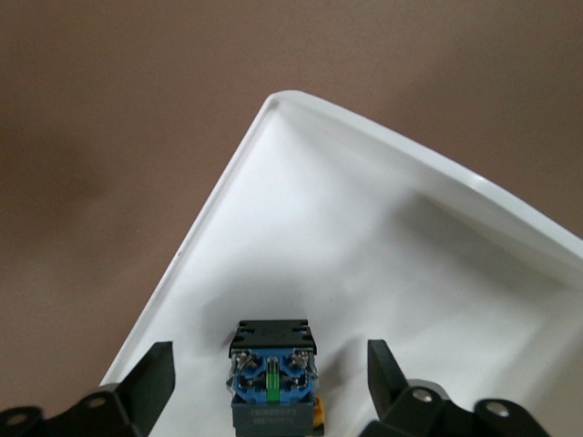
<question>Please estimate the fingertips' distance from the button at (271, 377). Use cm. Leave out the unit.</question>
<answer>2.4</answer>
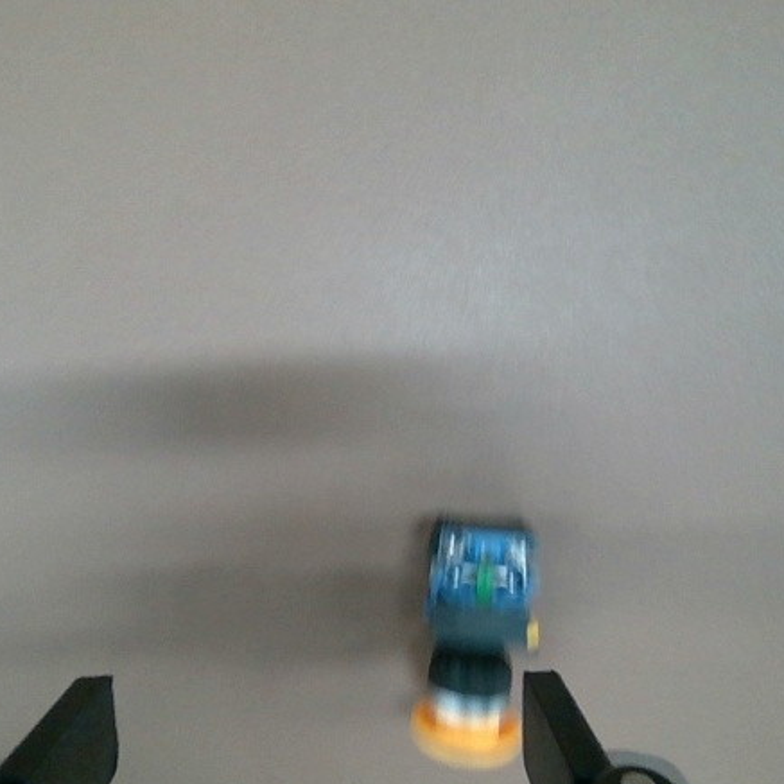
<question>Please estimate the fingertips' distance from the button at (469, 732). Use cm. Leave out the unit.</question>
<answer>9.0</answer>
